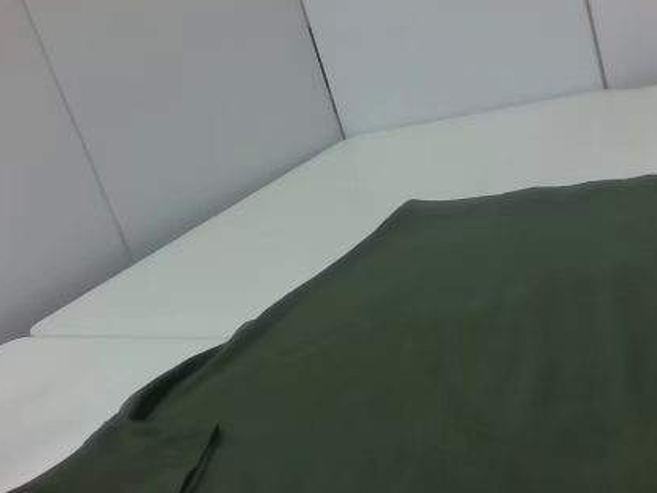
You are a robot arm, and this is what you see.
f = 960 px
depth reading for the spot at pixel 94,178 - 1128mm
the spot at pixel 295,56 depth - 1336mm
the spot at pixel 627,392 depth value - 482mm
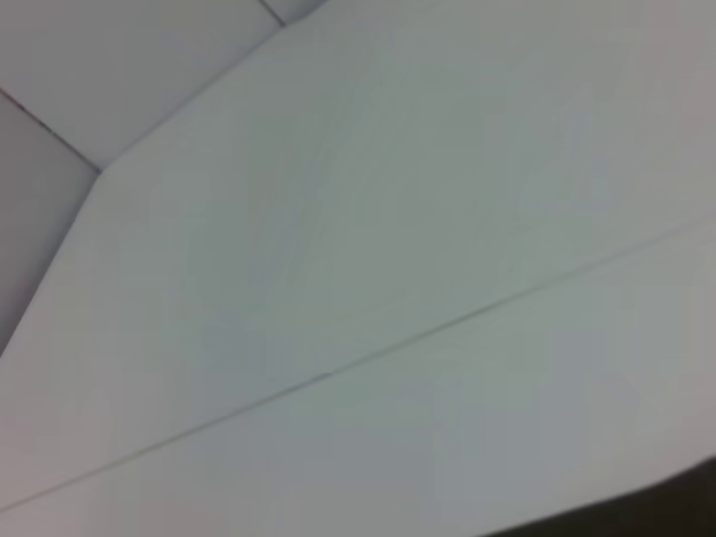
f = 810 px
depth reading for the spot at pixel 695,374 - 305mm
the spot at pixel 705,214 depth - 349mm
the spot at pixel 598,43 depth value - 488mm
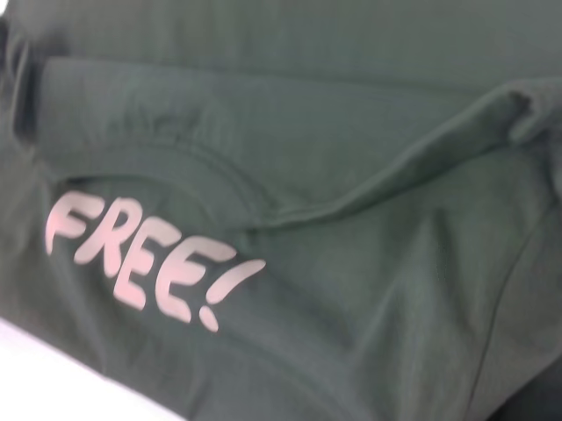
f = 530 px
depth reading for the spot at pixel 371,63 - 273mm
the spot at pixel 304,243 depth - 270mm
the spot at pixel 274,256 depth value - 277mm
